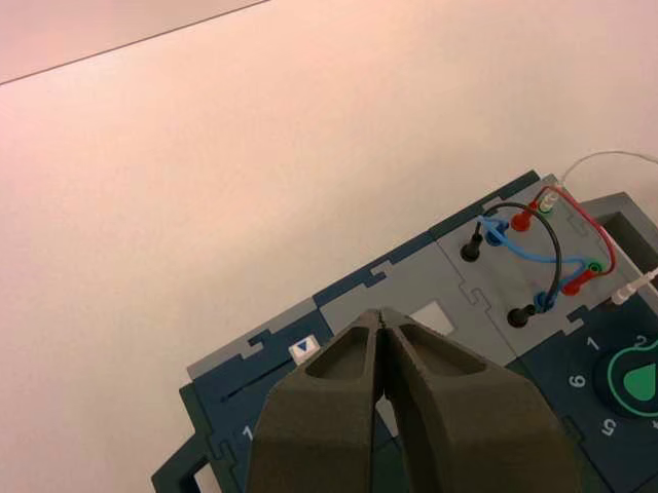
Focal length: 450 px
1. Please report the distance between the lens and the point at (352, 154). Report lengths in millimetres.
~459mm
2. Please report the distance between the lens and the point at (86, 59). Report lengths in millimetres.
~532mm
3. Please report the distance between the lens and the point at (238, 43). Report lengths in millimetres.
~524mm
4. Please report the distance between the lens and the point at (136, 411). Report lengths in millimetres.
~387mm
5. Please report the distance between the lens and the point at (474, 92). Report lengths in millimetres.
~474mm
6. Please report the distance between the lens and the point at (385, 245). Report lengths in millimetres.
~422mm
